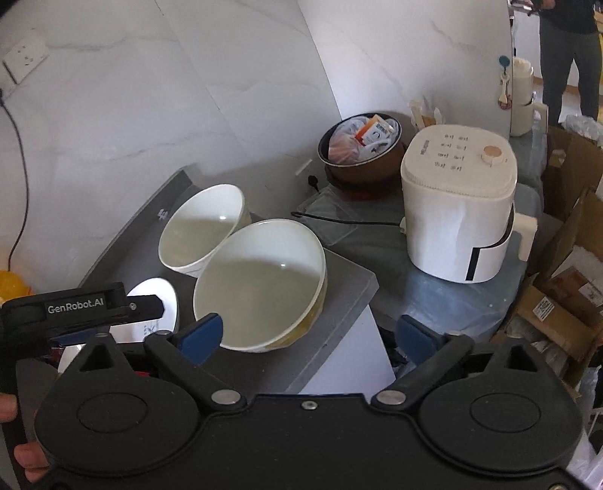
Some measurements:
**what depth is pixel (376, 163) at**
614 millimetres

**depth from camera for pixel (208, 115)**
570 millimetres

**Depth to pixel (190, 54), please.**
469 millimetres

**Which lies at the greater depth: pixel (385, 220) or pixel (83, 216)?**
Pixel (385, 220)

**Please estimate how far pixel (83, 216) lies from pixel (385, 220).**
686 millimetres

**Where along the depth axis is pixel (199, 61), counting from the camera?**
493 millimetres

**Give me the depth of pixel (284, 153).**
786 millimetres

